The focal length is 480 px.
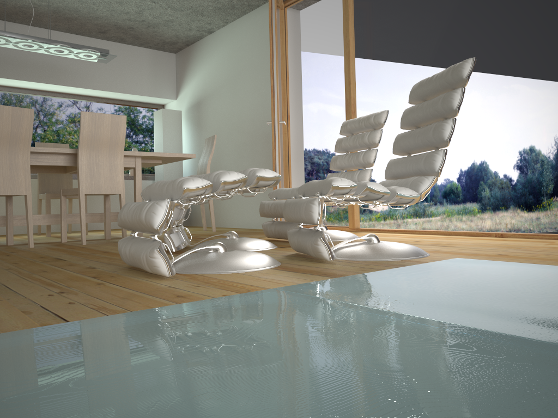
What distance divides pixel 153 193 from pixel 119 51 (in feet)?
16.0

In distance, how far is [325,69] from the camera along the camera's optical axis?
19974 mm

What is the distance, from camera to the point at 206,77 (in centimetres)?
622

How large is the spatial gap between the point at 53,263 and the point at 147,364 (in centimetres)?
188

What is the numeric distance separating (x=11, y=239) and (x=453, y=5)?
12.7 ft

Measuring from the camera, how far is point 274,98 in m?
4.31

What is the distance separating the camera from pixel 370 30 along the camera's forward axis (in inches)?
169

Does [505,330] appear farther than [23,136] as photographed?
No

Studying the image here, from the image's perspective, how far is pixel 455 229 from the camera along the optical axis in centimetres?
366

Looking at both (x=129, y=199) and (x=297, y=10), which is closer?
(x=297, y=10)

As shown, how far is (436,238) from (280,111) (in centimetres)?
198

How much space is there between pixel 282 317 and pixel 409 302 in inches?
14.6

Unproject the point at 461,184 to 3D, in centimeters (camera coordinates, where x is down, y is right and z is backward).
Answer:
(-7, 137, -362)

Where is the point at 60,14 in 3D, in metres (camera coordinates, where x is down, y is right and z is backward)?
(-2.01, -2.44, -5.40)

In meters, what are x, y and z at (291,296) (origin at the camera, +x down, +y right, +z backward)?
(0.30, 0.04, -1.43)

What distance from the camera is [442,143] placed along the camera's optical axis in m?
2.36

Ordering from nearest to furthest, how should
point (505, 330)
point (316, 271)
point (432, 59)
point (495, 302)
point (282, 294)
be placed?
point (505, 330) → point (495, 302) → point (282, 294) → point (316, 271) → point (432, 59)

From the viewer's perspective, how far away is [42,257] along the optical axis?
2776 millimetres

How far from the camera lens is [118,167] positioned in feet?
12.8

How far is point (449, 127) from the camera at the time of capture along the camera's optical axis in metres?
2.32

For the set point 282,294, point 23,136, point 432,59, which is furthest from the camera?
point 432,59

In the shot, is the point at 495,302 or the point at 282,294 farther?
the point at 282,294

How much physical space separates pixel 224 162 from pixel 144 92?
1670mm
